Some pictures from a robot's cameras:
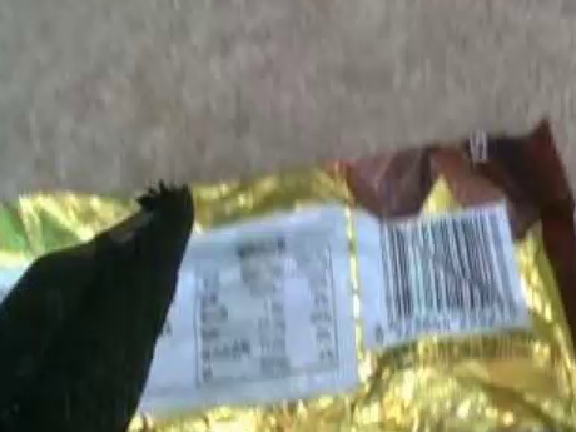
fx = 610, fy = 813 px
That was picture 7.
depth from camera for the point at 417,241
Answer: About 5.5 inches
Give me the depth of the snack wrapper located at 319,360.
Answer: About 5.4 inches
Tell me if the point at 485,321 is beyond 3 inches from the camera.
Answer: Yes
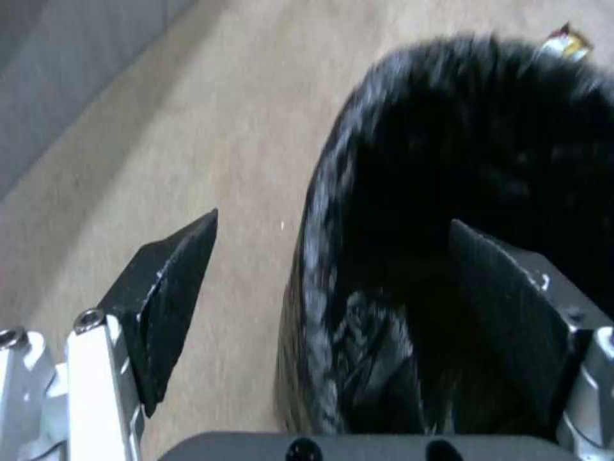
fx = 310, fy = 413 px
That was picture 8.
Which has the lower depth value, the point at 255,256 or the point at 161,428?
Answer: The point at 161,428
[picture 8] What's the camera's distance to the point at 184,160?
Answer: About 18.1 inches
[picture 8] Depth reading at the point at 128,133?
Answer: About 18.4 inches
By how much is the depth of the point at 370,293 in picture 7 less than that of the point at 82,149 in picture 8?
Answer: 12.1 inches
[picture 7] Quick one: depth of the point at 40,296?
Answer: About 3.5 inches
